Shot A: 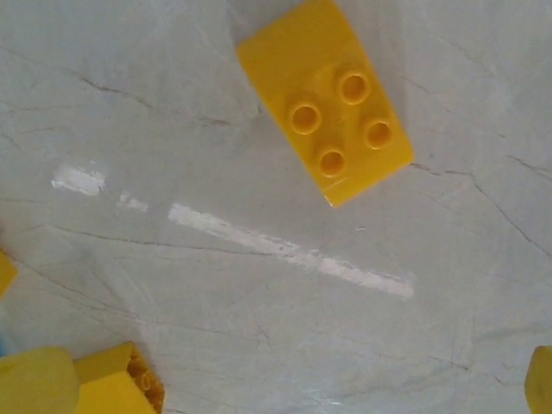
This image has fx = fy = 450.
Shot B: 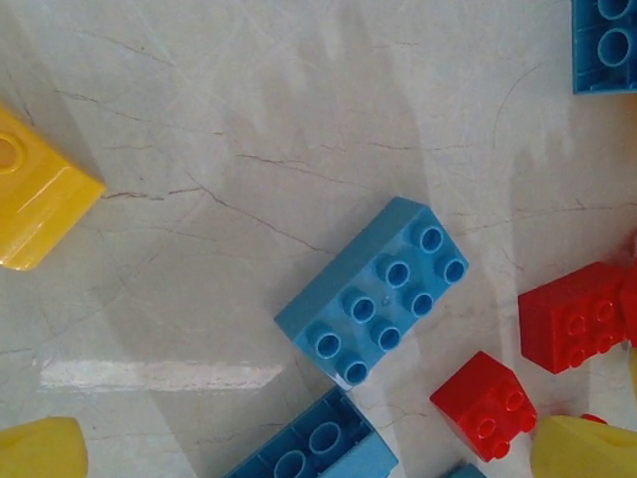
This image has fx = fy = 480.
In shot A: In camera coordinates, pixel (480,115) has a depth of 15.5 cm.
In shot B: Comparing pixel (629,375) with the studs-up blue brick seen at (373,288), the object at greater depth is pixel (629,375).
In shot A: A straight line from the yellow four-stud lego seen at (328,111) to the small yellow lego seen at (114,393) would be 13.4 cm long.
